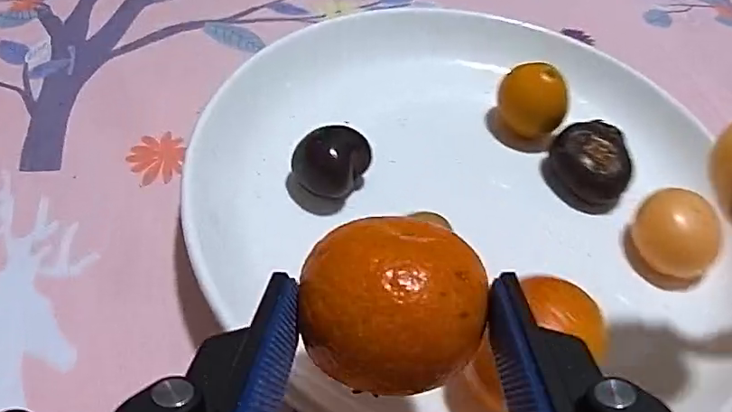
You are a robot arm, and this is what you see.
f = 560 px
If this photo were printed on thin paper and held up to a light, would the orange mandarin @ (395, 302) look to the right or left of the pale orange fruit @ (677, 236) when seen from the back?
right
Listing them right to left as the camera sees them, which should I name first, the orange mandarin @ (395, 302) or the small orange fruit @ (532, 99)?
the small orange fruit
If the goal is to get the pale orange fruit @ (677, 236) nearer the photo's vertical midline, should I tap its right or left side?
right
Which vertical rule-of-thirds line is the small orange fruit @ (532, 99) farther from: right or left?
left
